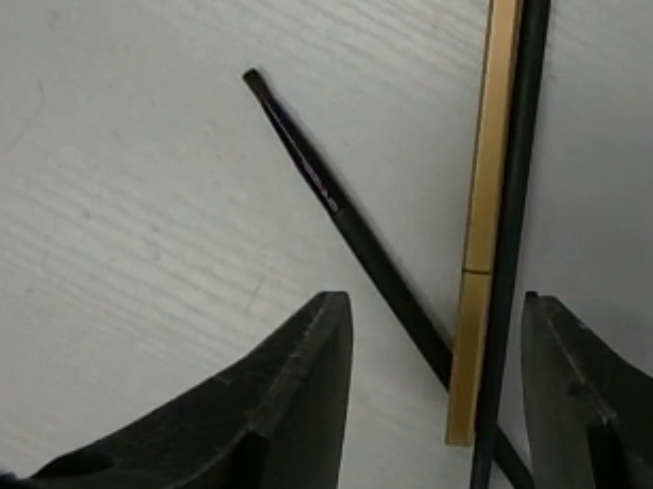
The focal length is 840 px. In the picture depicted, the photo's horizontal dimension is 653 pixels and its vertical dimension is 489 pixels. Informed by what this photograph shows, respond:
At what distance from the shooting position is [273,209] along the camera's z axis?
0.20m

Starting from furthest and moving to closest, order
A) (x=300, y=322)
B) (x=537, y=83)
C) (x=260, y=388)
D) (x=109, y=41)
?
1. (x=109, y=41)
2. (x=537, y=83)
3. (x=300, y=322)
4. (x=260, y=388)

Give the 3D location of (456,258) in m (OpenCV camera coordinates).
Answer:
(0.030, 0.003, 0.191)

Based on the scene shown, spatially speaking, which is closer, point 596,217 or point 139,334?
point 596,217

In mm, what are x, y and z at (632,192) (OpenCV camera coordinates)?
(69, -12, 181)

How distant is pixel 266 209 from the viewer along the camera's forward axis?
0.20 meters

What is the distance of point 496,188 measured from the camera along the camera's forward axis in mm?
181

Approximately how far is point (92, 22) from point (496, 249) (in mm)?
107

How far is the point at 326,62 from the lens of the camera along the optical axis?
190mm

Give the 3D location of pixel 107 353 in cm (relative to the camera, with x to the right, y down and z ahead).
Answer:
(-5.2, 2.6, 21.2)

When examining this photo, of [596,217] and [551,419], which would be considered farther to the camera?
[596,217]

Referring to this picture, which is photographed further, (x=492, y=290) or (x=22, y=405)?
(x=22, y=405)

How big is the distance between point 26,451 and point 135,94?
93 millimetres

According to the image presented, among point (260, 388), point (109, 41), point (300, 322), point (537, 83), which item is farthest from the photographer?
point (109, 41)

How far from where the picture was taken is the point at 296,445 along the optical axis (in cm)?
10.2

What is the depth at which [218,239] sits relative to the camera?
0.662 feet

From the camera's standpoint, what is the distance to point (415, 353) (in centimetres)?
19.7

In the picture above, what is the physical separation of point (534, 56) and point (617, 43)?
0.062 feet

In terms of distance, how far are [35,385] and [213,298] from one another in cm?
5.1

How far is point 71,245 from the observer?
0.686 ft

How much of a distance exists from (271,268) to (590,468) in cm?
12.9

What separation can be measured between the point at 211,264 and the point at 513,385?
0.250ft

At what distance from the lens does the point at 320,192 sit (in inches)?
7.55
